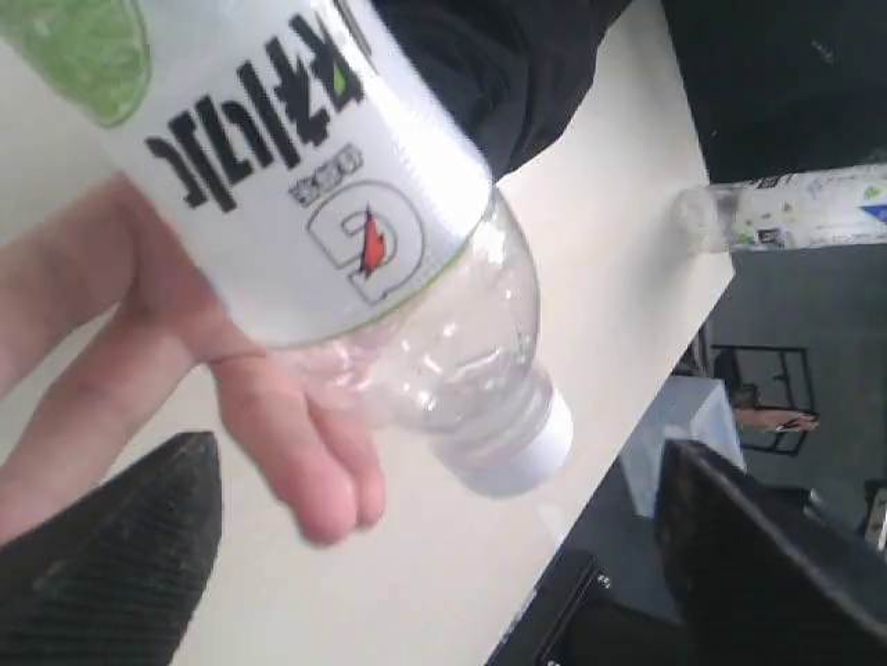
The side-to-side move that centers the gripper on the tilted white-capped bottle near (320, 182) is 21 mm to the left.
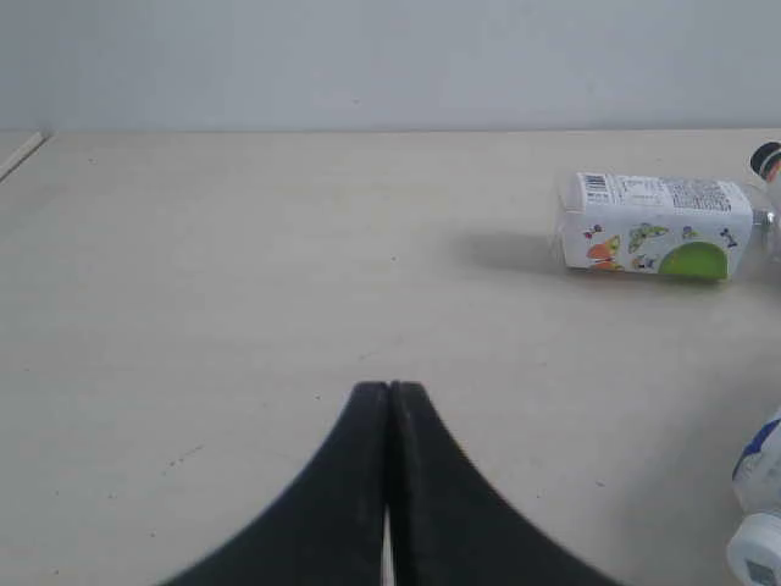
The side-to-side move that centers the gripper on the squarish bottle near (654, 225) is 177 mm to the right.
